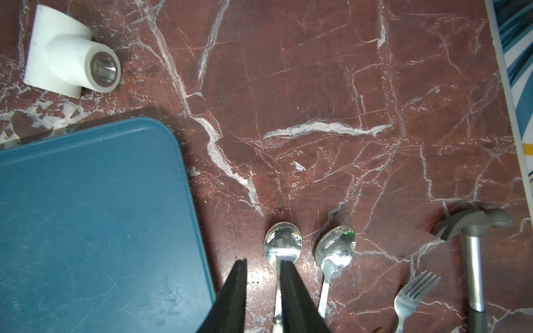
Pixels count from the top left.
the fork at (419, 287) vertical alignment error from the gripper's centerline, hand camera: Down by 10.1 cm
distance from fingertips to the spoon at (284, 236): 7.4 cm
fingertip-to-fork at (419, 287) lateral offset: Right by 15.8 cm
L/R of the blue tray at (104, 266) w.r.t. gripper: Left
hand lateral shift for the white pipe fitting at (69, 63): Left by 15.7 cm
axial distance tip to the fork at (419, 287): 5.6 cm
remaining stroke from fingertips to the blue tray at (104, 266): 5.7 cm
the white pipe fitting at (69, 63) depth along approach from the gripper tips: 10.5 cm
